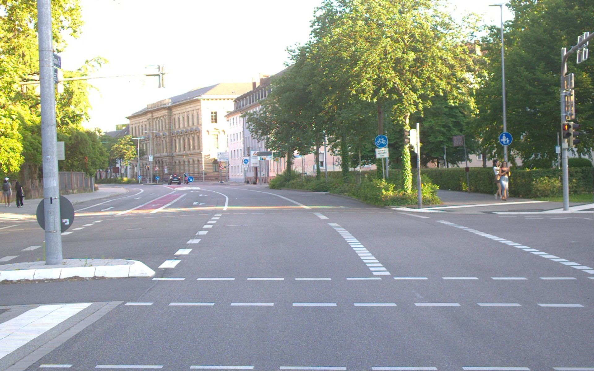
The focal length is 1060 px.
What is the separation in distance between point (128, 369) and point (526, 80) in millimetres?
41268

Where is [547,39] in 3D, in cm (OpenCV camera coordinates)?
(1130, -634, 4751)

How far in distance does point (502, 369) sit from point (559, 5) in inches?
1581

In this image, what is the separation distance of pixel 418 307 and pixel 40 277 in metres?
6.13

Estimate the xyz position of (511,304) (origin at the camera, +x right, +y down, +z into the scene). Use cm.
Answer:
(250, 142, 1228)

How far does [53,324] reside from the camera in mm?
10546

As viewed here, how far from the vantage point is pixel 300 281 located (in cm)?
1503

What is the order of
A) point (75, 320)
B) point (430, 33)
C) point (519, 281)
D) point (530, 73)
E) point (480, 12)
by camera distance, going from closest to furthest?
point (75, 320) → point (519, 281) → point (480, 12) → point (430, 33) → point (530, 73)

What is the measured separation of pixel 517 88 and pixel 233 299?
135 ft

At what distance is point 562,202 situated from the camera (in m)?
40.8

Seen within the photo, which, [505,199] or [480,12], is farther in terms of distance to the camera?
[505,199]

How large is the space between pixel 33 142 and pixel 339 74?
106 feet

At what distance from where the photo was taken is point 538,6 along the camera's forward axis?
178ft

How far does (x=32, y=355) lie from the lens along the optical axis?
8.82m

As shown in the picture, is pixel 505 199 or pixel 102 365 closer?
pixel 102 365

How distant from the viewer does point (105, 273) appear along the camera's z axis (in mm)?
15483

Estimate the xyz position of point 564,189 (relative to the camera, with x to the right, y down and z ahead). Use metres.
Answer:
(11.27, 0.33, 44.41)

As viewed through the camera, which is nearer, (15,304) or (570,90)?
(15,304)

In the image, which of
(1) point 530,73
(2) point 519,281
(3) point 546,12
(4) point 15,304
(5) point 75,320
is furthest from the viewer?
(3) point 546,12

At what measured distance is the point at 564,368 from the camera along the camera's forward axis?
8281mm

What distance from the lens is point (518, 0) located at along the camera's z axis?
56.0 meters

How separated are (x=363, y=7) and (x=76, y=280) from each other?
1148 inches

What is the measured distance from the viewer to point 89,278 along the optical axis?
15.3 metres
